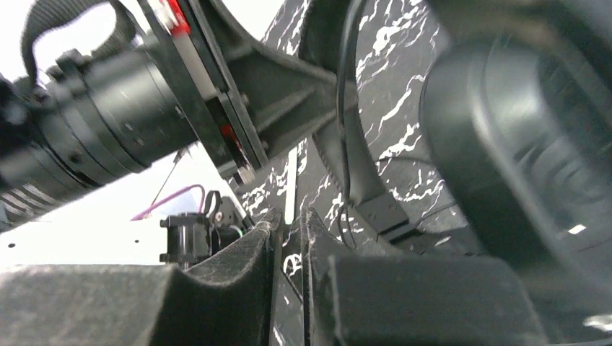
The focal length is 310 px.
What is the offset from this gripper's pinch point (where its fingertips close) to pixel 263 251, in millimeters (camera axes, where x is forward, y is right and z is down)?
(-50, -6, 6)

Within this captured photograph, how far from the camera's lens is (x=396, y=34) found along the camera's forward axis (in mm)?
432

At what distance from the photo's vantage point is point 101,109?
0.14 m

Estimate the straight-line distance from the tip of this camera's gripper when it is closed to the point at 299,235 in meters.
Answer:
0.33

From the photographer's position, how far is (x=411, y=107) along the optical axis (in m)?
0.40

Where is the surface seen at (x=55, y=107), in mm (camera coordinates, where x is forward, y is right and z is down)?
(132, -107, -30)

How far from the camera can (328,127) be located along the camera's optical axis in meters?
0.20

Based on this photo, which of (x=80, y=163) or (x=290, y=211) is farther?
(x=290, y=211)

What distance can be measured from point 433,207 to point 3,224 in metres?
0.36

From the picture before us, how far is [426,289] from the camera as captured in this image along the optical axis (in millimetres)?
32

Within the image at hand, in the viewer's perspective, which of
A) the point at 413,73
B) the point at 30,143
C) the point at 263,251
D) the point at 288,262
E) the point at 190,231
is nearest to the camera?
the point at 263,251

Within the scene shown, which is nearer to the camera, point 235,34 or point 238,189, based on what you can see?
point 235,34

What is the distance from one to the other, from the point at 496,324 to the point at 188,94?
13.6 cm

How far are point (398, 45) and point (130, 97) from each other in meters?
0.38

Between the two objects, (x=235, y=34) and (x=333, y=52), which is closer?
(x=235, y=34)

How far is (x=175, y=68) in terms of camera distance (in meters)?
0.13

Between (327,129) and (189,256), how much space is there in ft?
1.05

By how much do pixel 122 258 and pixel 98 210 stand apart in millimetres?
417

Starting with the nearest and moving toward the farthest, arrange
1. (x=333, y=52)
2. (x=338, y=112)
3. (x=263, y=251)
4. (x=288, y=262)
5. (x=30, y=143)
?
(x=263, y=251), (x=30, y=143), (x=333, y=52), (x=338, y=112), (x=288, y=262)

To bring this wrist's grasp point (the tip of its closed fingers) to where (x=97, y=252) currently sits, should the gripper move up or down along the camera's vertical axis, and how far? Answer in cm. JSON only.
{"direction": "down", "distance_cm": 7.6}

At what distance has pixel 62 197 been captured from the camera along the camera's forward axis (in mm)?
148

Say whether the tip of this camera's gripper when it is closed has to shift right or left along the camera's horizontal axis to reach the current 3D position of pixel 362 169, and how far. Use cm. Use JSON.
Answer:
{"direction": "right", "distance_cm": 4.6}

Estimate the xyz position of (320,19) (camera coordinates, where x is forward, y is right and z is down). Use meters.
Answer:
(0.162, 0.007, -0.082)

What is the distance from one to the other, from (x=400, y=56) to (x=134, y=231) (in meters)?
0.42

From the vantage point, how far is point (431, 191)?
364 millimetres

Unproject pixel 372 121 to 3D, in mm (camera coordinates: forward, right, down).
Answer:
(431, 90, -75)

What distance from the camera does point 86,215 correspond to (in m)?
0.70
